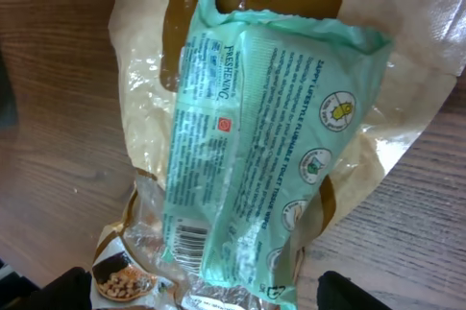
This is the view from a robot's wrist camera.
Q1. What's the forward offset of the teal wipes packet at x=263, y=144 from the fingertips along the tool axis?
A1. Around 3.3 centimetres forward.

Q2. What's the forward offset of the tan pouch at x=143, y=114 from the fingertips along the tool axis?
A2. Around 8.1 centimetres forward.

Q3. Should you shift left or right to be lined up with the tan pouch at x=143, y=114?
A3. Left!

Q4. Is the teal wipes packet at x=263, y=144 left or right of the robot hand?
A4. right

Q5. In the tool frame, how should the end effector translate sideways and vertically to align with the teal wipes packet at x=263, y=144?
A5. The gripper should go 1.8 centimetres right and 3.4 centimetres up.

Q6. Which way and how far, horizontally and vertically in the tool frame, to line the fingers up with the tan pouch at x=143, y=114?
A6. The sideways and vertical offset from the gripper's axis to the tan pouch at x=143, y=114 is 3.5 centimetres left and 3.2 centimetres up.

